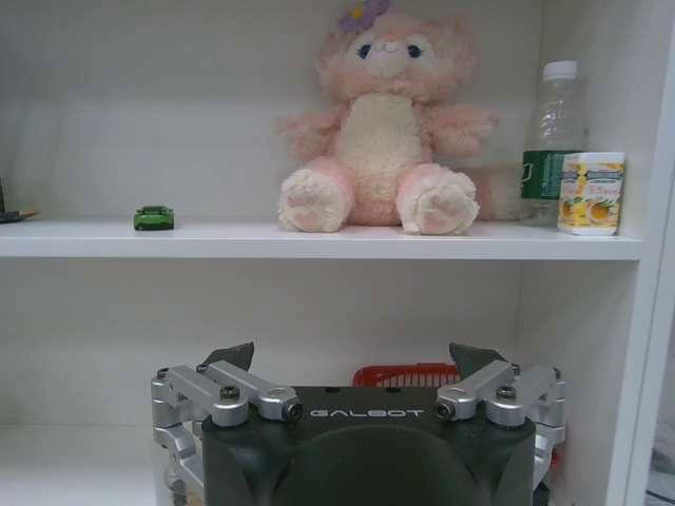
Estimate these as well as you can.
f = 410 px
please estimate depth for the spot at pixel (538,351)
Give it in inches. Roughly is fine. 22 in.
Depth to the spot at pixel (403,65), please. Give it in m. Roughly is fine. 0.46 m.
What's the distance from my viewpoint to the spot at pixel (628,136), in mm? 386 mm.
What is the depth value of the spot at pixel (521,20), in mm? 551 mm.
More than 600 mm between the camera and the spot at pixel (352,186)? No.
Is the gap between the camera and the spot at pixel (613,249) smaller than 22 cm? No.
